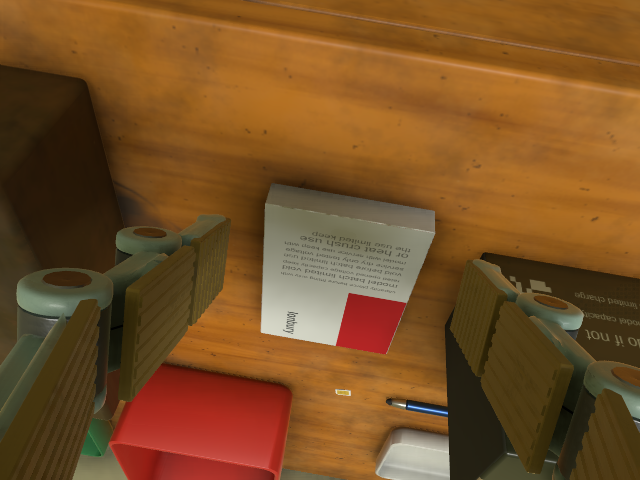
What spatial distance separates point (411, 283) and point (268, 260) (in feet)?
0.262

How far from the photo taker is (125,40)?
0.707 ft

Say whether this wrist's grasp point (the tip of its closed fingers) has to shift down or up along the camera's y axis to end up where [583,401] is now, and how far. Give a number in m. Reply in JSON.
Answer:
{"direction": "down", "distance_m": 0.019}

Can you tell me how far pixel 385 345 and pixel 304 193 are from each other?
0.416 feet

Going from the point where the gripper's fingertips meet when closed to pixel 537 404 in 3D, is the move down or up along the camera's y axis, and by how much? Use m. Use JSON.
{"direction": "down", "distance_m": 0.023}

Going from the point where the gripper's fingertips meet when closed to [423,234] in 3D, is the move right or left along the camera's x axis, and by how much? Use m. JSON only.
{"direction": "right", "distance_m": 0.043}

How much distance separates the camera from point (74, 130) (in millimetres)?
226

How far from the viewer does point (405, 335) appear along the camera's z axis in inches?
13.71

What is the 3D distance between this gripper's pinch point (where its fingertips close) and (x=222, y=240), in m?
0.052

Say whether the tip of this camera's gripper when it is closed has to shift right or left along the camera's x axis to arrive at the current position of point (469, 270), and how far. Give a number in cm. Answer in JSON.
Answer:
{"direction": "right", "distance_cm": 5.3}

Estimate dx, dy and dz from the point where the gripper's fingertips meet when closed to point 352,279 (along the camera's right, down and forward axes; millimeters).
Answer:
(10, 2, 87)

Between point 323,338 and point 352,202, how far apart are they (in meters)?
0.114

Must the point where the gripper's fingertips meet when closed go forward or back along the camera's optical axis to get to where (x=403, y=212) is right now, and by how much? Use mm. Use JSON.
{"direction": "forward", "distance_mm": 59}

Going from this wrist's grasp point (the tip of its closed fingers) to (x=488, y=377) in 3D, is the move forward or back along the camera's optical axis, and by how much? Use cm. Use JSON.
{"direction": "back", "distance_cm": 2.9}

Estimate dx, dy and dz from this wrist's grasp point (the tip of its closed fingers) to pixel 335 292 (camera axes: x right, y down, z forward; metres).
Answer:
(0.001, 0.011, 0.098)

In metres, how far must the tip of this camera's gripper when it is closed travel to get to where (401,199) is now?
0.080

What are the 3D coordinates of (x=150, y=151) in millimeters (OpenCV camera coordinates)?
(-86, -45, 259)

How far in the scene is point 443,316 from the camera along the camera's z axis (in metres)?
0.327

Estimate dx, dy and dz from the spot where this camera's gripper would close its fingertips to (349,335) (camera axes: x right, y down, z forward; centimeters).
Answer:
(1.1, 4.2, 12.9)

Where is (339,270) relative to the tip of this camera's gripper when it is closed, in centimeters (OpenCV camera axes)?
(0.2, -0.3, 8.3)
